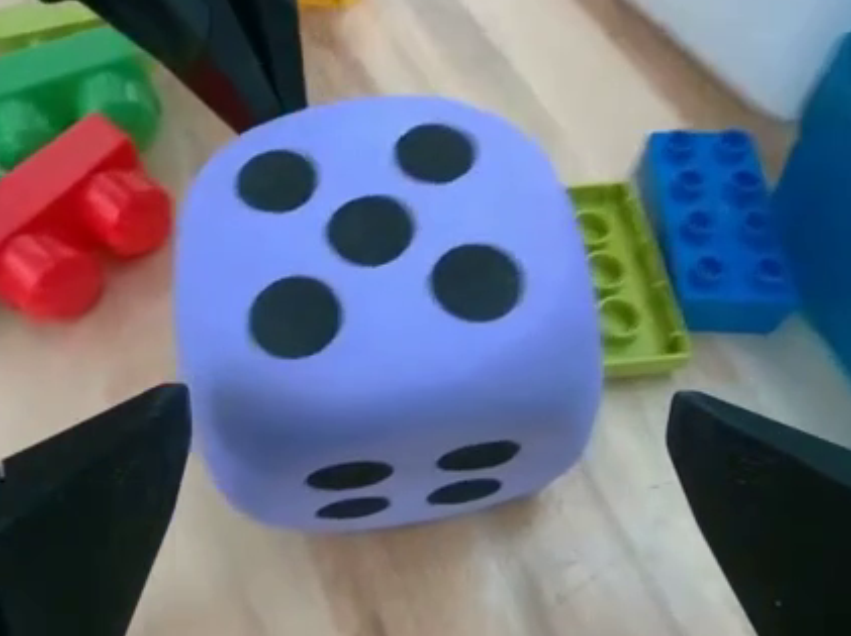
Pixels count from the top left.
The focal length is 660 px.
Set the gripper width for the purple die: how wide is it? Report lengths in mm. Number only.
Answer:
77
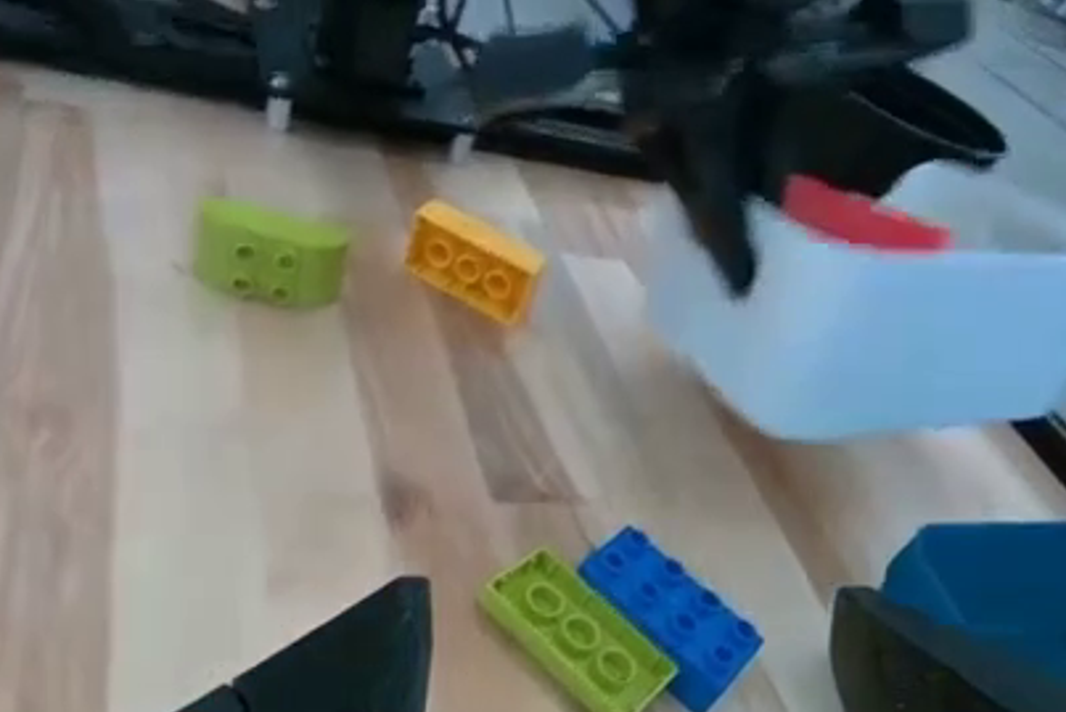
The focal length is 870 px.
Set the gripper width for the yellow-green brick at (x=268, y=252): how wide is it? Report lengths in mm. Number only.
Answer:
36
